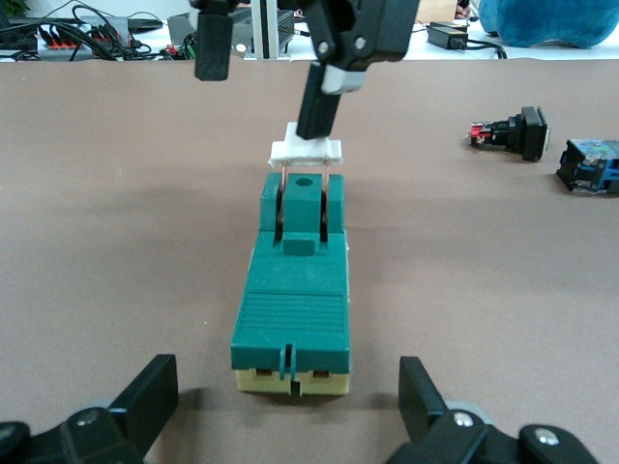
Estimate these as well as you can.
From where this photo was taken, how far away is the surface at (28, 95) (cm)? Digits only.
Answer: 48.4
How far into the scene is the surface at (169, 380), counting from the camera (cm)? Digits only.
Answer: 14.3
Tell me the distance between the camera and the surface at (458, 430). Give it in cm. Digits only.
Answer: 10.0
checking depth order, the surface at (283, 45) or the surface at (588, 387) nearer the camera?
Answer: surface at (588, 387)
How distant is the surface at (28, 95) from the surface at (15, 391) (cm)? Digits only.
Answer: 48.4
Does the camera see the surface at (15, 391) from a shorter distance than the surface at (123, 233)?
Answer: yes
